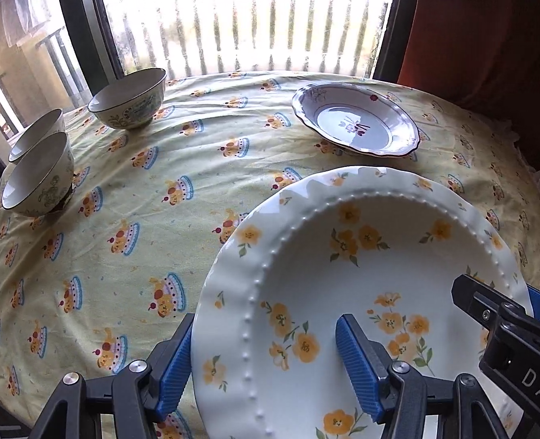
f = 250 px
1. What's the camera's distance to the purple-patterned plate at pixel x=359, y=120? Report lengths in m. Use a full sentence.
Relative to the camera, the purple-patterned plate at pixel x=359, y=120 sits at a depth of 0.320m.
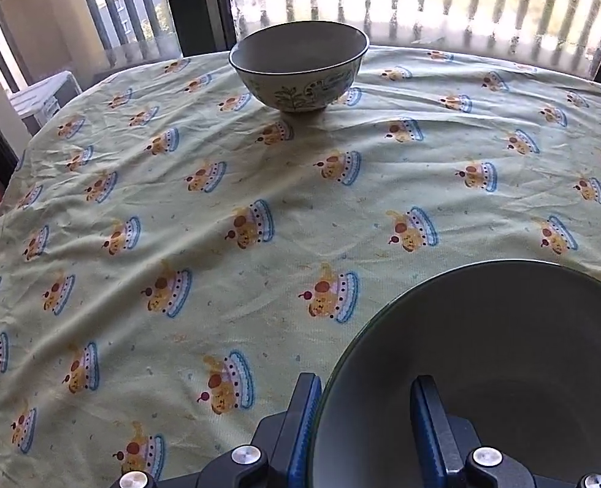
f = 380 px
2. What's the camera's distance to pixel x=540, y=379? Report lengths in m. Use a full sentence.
Relative to the camera, pixel x=540, y=379 sits at a depth of 0.110m.
